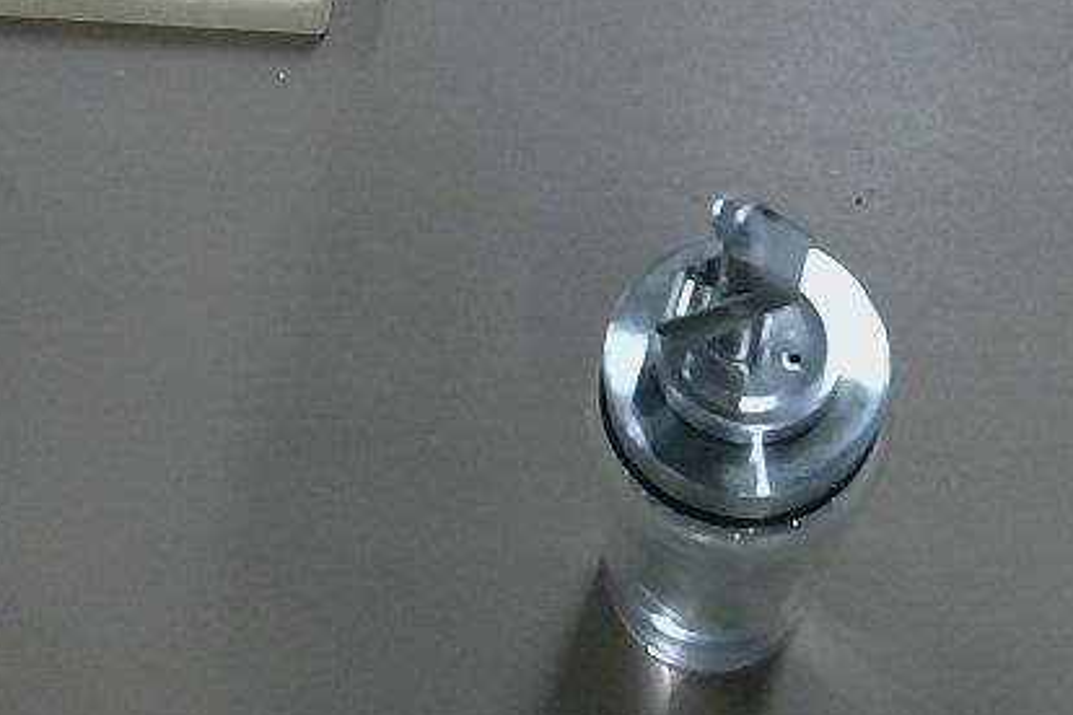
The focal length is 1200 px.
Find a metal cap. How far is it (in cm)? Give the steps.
Position in the image: (747, 345)
Opposite edges: (642, 481), (849, 274)
Apparent span = sqrt((849 - 642)^2 + (481 - 274)^2) = 293 px
Actual span ≈ 5.3 cm
Depth = focal length * actual span / apparent span = 1200 * 5.3 / 293 = 21.7 cm
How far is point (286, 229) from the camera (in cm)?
41.0
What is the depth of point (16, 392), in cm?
39.4
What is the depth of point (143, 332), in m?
0.400
